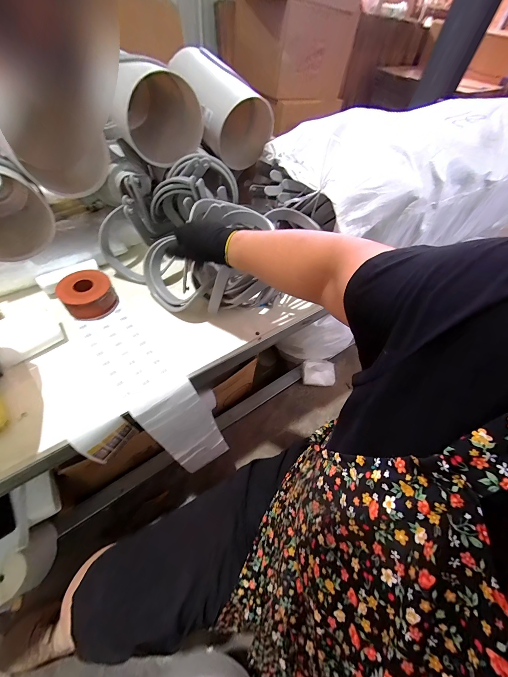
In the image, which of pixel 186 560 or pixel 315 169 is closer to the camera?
pixel 186 560

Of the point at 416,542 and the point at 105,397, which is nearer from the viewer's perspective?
the point at 416,542

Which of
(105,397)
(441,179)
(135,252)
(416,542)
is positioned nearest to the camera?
(416,542)

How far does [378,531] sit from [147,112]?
36.88 inches

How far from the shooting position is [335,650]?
201 mm

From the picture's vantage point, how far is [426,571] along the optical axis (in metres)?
0.15

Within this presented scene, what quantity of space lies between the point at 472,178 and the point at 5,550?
123.8cm

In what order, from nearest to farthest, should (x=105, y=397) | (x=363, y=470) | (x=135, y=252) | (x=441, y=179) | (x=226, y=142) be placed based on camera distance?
1. (x=363, y=470)
2. (x=105, y=397)
3. (x=441, y=179)
4. (x=135, y=252)
5. (x=226, y=142)

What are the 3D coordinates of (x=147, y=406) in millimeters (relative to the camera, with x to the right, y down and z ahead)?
(-180, 115, 451)

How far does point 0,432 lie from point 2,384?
8.7 cm

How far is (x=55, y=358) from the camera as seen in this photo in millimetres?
486

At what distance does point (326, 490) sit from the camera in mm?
229

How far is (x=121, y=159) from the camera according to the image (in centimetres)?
61.7

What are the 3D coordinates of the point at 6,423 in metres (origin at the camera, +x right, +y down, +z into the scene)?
(-0.381, 0.131, 0.412)

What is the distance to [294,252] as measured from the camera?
1.173ft

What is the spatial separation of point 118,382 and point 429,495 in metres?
0.46

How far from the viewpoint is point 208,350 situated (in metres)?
0.53

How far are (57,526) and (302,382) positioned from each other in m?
0.83

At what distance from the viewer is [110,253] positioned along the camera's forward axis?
0.60 meters

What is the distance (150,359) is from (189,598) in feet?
1.15

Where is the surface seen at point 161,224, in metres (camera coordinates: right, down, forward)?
(-0.229, -0.282, 0.664)

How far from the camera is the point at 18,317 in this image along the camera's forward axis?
1.723ft
